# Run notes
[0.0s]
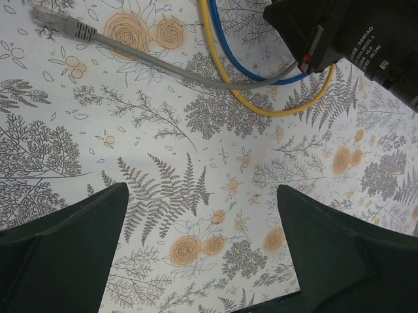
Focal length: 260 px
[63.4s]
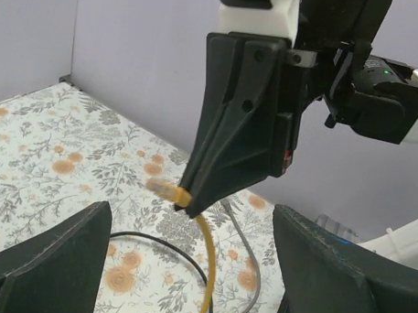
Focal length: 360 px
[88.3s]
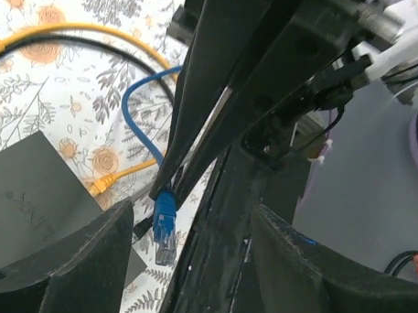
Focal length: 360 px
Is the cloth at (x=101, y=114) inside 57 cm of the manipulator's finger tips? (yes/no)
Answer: Yes.
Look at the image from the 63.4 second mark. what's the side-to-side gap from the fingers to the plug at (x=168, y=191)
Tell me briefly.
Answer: About 1.4 cm to the left.
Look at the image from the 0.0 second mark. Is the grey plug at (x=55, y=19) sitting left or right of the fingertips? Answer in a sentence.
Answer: I'd say left.
